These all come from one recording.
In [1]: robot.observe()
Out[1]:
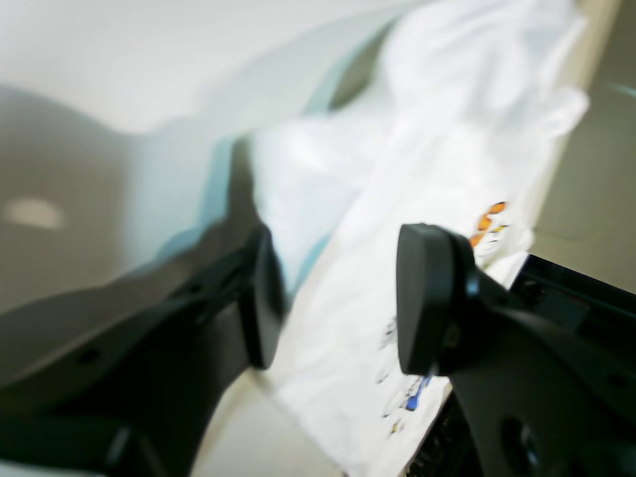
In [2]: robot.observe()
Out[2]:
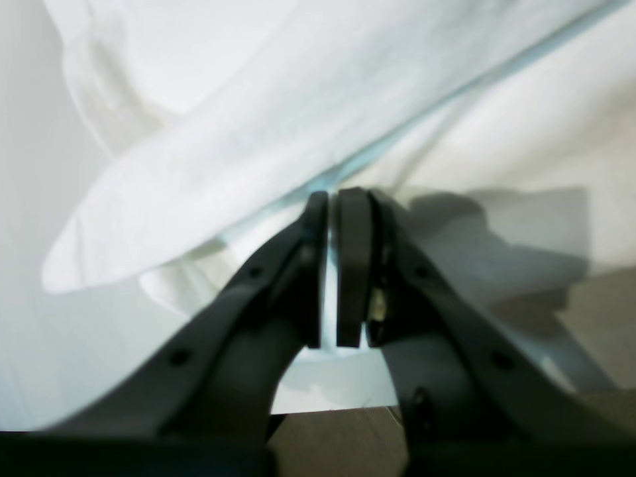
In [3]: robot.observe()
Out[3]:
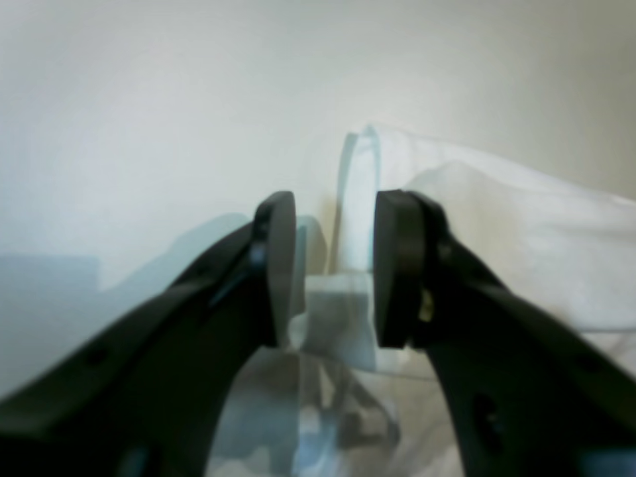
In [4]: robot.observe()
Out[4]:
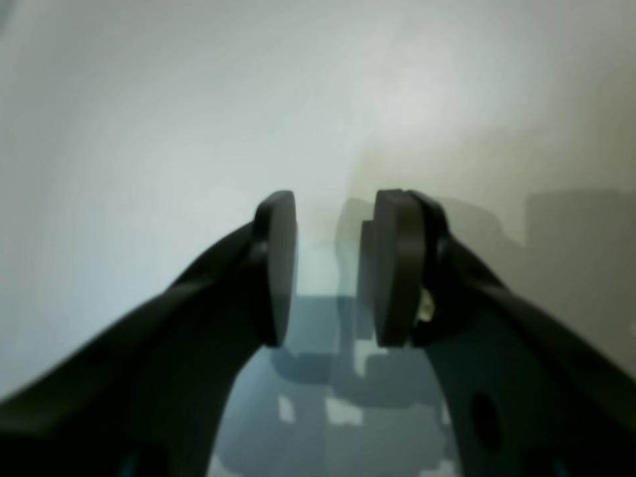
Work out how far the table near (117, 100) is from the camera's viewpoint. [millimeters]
approx. 155 mm
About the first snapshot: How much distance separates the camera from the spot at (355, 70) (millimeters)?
approx. 131 mm
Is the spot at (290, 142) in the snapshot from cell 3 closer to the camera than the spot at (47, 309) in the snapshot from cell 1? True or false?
false
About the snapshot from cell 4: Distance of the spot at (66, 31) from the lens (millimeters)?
approx. 158 mm
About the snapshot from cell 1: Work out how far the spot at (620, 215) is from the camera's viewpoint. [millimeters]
approx. 632 mm
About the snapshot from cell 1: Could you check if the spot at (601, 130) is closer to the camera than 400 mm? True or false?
false
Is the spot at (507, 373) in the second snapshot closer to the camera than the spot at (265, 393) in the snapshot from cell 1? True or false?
true
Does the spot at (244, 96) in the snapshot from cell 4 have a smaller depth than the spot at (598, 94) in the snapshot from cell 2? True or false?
false
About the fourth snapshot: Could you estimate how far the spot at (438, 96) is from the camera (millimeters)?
approx. 134 mm
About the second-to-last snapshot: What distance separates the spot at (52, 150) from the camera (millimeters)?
approx. 138 mm
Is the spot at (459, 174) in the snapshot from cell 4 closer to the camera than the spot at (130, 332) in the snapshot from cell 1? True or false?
false
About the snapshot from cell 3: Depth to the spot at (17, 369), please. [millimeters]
approx. 141 mm
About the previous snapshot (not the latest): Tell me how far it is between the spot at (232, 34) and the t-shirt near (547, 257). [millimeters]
approx. 163 mm
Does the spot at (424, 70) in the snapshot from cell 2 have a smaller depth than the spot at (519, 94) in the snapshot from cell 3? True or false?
true
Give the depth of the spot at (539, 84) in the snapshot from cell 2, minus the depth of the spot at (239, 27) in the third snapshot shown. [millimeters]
-56 mm
